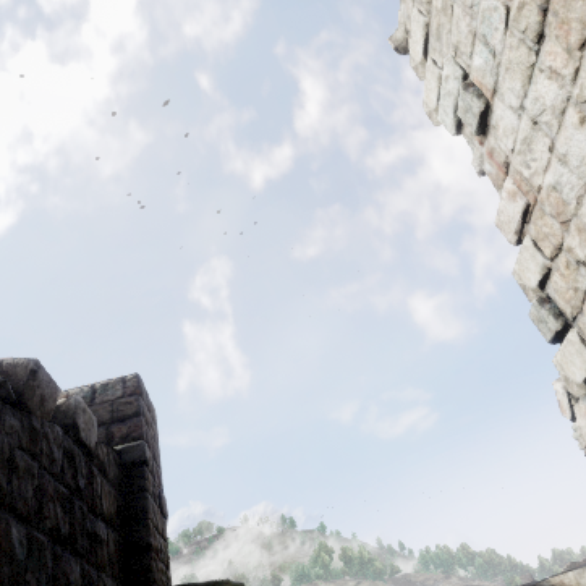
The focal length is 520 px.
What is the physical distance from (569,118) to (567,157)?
292mm

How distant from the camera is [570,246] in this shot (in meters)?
4.24

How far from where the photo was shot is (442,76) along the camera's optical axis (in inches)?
204

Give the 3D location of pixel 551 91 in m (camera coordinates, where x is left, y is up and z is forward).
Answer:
(-1.82, 1.45, 3.81)

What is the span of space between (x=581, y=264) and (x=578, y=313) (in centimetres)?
48

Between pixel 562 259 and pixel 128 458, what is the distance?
5320 mm

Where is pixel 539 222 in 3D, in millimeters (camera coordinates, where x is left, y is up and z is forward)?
(-2058, 609, 4545)

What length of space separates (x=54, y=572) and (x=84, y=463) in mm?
1287

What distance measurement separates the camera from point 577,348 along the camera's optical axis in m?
4.57

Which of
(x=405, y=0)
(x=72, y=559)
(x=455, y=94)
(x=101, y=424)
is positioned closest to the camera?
(x=72, y=559)

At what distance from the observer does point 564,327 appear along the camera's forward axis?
466 centimetres

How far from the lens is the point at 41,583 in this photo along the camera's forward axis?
11.7 feet

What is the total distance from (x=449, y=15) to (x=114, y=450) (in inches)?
234

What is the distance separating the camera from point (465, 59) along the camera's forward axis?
15.7 feet

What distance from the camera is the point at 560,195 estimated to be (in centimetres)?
413

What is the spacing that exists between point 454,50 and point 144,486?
5.95 m

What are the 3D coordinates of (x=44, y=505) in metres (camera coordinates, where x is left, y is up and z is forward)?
(1.91, -1.62, 3.87)

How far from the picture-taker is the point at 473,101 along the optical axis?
4728 mm

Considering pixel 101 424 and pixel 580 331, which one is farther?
pixel 101 424

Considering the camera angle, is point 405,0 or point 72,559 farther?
point 405,0

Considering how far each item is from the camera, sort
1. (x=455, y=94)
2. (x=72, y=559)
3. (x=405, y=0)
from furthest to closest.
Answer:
1. (x=405, y=0)
2. (x=455, y=94)
3. (x=72, y=559)

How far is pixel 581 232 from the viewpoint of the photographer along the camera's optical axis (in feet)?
13.3
